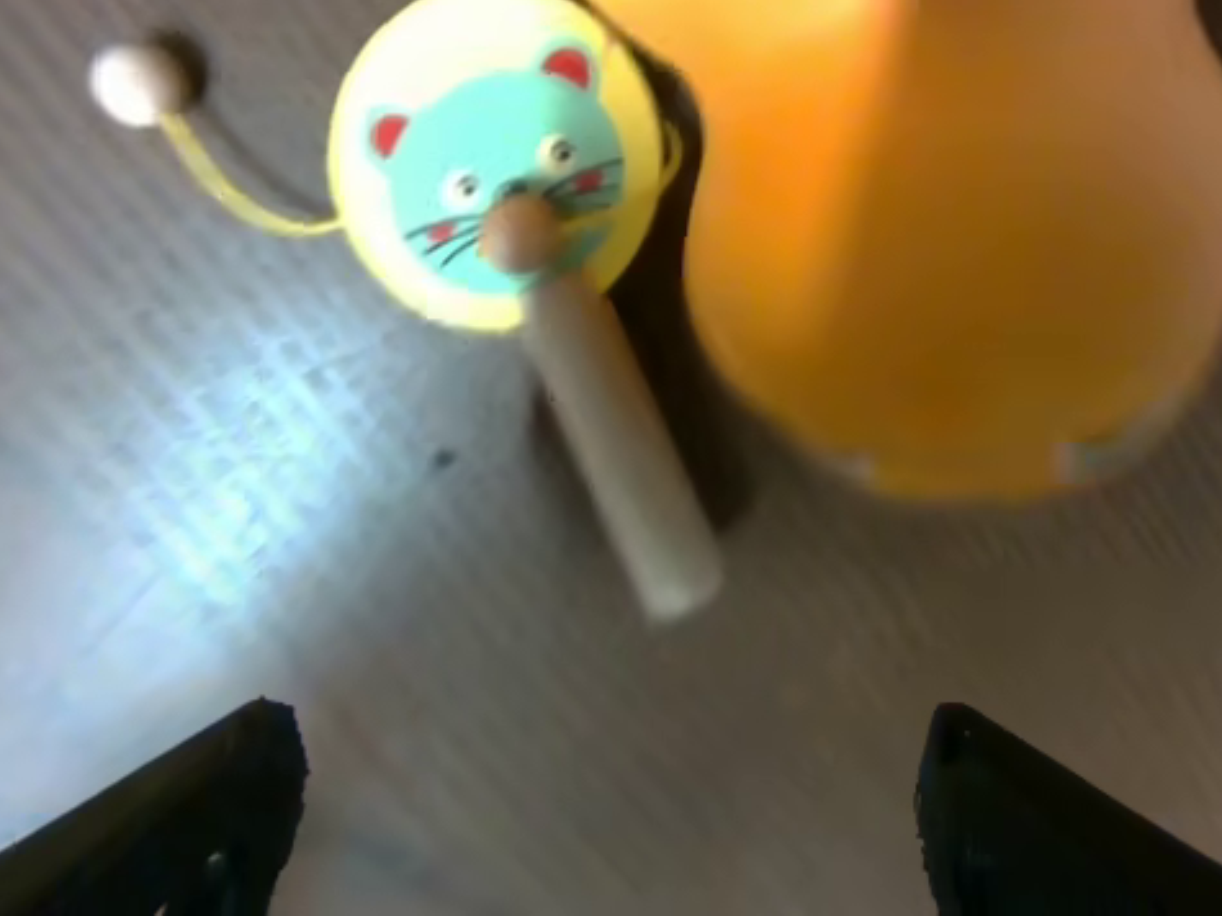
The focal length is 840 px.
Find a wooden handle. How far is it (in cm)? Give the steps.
Pixel: (618, 467)
Endpoints: (511, 202), (695, 611)
Apparent size = sqrt((695 - 511)^2 + (611 - 202)^2) = 448 px
Actual size ≈ 7.2 cm
Depth = focal length * actual size / apparent size = 840 * 7.2 / 448 = 13.5 cm
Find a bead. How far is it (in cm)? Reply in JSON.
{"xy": [142, 83], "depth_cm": 12.4}
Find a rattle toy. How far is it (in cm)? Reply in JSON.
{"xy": [502, 168], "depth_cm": 12.4}
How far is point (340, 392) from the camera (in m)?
0.146
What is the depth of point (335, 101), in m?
0.130
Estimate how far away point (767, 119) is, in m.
0.088
